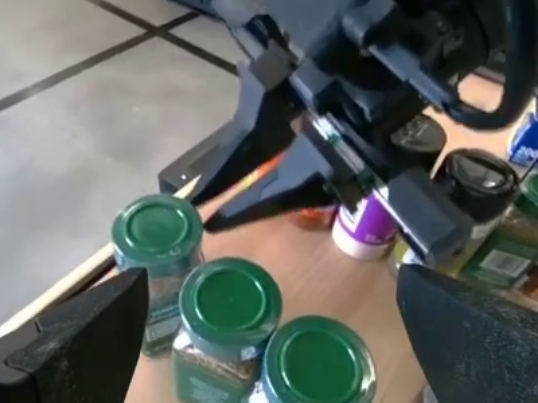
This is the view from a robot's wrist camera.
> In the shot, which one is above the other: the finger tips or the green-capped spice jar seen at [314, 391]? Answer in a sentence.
The finger tips appear above the green-capped spice jar seen at [314, 391] in the shot.
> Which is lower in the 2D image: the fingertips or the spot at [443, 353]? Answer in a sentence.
The spot at [443, 353] is lower in the 2D image.
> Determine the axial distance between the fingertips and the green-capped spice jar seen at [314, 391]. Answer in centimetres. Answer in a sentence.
Only counting the approach direction, the green-capped spice jar seen at [314, 391] is forward of the fingertip plane by 3.4 centimetres.
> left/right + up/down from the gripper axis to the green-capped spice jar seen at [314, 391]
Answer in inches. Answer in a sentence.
In gripper coordinates, pointing the fingers straight at the green-capped spice jar seen at [314, 391] calls for a shift of 0.9 inches to the right and 2.6 inches down.
